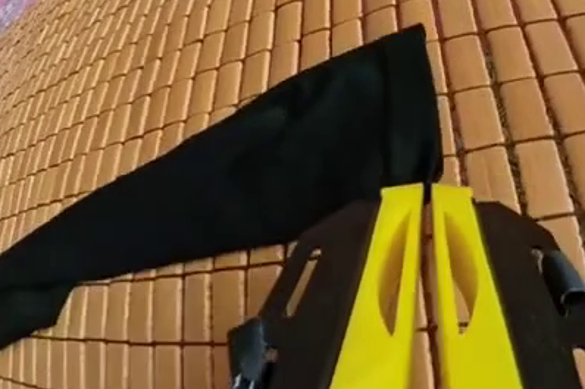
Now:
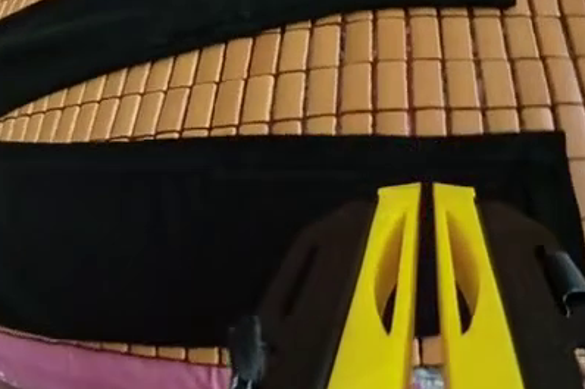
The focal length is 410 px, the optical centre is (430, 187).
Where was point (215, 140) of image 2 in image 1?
out of view
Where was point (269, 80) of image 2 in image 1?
out of view
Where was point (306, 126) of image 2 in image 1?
out of view
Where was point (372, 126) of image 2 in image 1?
out of view
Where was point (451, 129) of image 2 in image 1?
out of view
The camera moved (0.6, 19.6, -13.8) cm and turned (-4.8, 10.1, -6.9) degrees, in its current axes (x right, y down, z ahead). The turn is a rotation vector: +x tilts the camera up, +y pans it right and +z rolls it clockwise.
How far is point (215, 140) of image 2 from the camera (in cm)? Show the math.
In image 1: out of view, so can't triangulate
Depth by eye ≈ 30.0 cm
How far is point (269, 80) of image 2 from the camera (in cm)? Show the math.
In image 1: out of view, so can't triangulate
Depth by eye ≈ 32.1 cm
